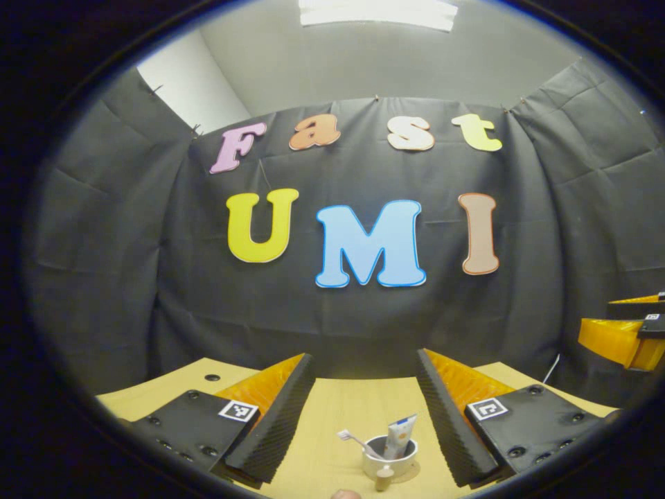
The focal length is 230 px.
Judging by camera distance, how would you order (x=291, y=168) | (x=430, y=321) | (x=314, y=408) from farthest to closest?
(x=291, y=168) → (x=430, y=321) → (x=314, y=408)

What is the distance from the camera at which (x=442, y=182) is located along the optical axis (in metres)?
0.738

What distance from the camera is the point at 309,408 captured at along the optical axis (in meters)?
0.467

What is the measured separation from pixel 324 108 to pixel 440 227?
35.11 inches

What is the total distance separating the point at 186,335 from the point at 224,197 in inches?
29.59

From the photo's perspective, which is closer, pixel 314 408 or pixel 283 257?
pixel 314 408

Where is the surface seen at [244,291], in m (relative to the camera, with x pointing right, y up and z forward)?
(-0.343, -0.178, 0.800)

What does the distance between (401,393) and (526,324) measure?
0.523 metres

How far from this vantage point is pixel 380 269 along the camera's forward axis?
0.717m

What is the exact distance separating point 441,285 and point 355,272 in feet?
0.976

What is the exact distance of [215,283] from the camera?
83.4 centimetres

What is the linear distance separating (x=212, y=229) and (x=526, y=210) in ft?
4.294

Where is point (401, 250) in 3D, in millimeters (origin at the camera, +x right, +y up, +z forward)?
(227, -3, 710)

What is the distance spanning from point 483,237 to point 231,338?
3.509 feet

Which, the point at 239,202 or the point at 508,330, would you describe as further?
the point at 239,202

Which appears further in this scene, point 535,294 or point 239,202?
point 239,202

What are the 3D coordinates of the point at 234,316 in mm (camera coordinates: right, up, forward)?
(-399, -292, 788)

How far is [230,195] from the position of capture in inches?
36.11

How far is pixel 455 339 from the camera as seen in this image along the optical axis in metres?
0.628

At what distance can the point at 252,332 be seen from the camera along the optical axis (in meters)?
0.761

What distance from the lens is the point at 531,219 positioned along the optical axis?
581 millimetres

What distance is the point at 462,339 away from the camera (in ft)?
2.034

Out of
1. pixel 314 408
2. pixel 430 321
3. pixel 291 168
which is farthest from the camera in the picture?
pixel 291 168
